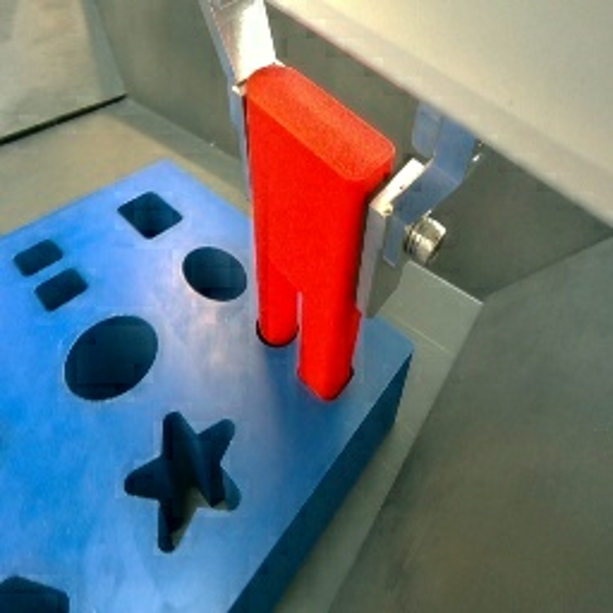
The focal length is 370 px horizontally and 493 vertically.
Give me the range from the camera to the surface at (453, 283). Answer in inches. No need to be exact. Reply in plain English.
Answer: The depth of the surface at (453, 283) is 12 inches.
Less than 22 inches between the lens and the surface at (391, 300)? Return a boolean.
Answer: True
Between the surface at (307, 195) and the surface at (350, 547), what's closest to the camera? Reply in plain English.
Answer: Measured from the camera, the closer of the surface at (307, 195) and the surface at (350, 547) is the surface at (307, 195).
